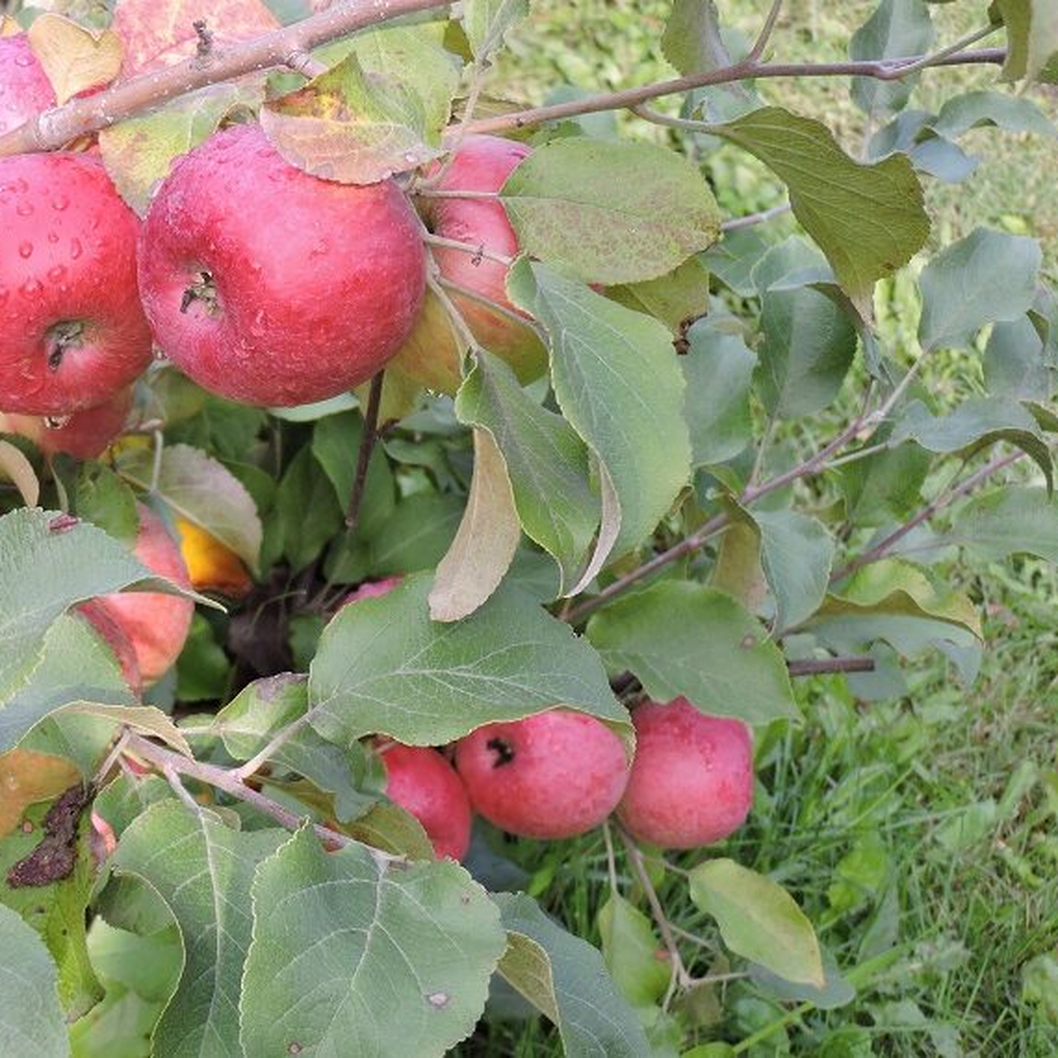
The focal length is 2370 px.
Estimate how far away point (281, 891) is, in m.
0.550
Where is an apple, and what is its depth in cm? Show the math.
Position in the image: (275, 273)
Endpoints: (145, 221), (412, 325)
Apparent span = √((412 - 145)² + (325 - 221)²) = 287 px
Physical span ≈ 7.1 cm
Depth = focal length × physical span / apparent span = 2370 × 7.1 / 287 = 58.6 cm
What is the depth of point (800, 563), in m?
0.752
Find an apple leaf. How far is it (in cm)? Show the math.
Position in the image: (450, 667)
Endpoints: (312, 670), (598, 667)
Apparent span = √((598 - 312)² + (670 - 667)²) = 286 px
Physical span ≈ 7.4 cm
Depth = focal length × physical span / apparent span = 2370 × 7.4 / 286 = 61.3 cm
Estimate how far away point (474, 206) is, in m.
0.624
